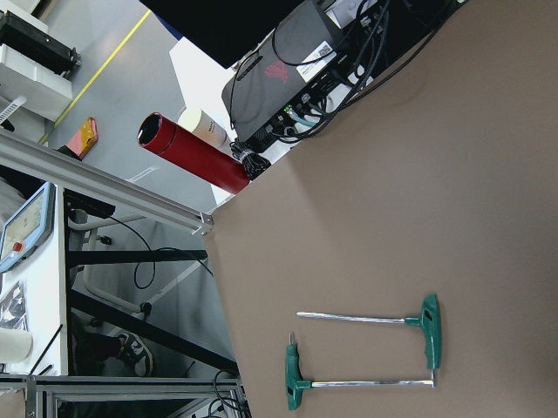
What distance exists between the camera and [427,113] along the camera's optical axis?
544 millimetres

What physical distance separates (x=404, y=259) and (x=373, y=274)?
0.145 ft

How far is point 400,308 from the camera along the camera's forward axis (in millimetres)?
482

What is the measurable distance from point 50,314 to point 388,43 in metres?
1.072

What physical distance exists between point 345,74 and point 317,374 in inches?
19.57

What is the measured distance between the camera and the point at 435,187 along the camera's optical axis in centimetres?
50.6

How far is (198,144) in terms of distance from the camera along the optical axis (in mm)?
713

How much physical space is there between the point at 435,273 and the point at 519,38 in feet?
1.018

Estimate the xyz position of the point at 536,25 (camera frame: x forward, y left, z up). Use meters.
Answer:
(0.493, -0.315, 0.228)

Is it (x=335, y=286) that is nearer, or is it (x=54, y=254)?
(x=335, y=286)

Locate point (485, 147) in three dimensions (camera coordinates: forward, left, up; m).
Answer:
(0.485, -0.246, 0.077)

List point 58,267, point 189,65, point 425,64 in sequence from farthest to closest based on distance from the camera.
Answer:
1. point 58,267
2. point 189,65
3. point 425,64

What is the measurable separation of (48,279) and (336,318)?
990 mm

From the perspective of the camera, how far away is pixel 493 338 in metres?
0.416

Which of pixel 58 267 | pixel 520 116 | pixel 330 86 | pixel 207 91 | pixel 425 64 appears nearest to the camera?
pixel 520 116

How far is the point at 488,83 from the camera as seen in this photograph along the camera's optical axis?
0.507 metres

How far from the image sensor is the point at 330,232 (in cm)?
57.7

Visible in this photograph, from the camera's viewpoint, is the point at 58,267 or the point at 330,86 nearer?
the point at 330,86

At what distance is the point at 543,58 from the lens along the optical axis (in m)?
0.476

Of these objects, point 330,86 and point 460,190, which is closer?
point 460,190

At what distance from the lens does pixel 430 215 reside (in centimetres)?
49.8

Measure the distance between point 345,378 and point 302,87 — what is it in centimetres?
47.9

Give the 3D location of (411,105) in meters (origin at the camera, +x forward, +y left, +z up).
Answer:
(0.563, -0.184, 0.147)
